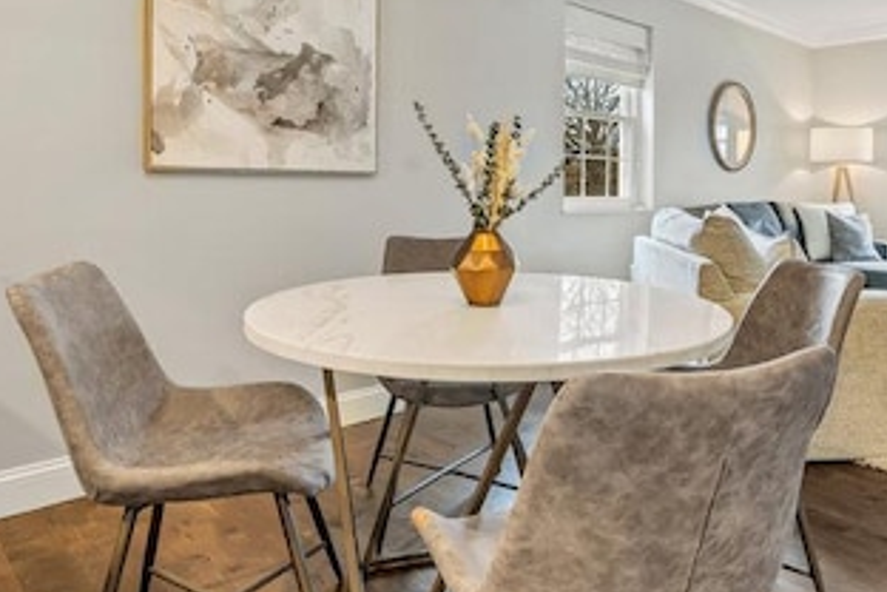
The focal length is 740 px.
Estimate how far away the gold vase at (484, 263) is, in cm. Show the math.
Opposite edges: (484, 228), (484, 308)
True size ≈ 18.4 cm
Size in the image = 308 - 228 = 80 px
Distance = focal length × true size / size in the image = 740 × 18.4 / 80 = 170.2 cm
